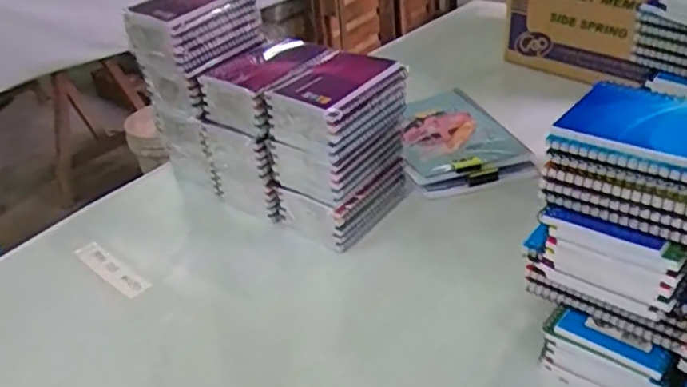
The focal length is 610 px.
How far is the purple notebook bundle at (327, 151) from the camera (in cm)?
67.9
